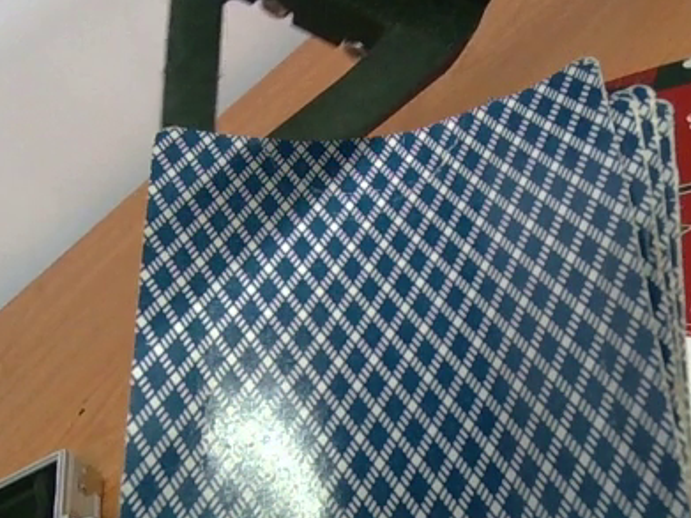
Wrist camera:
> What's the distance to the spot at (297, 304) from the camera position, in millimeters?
76
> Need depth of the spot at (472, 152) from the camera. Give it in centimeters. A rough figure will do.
8
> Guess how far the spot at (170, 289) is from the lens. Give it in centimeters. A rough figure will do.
8
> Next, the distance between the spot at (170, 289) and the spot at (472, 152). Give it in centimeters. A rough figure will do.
4
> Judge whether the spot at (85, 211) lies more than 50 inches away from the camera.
No
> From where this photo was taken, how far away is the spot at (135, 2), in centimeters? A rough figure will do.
56
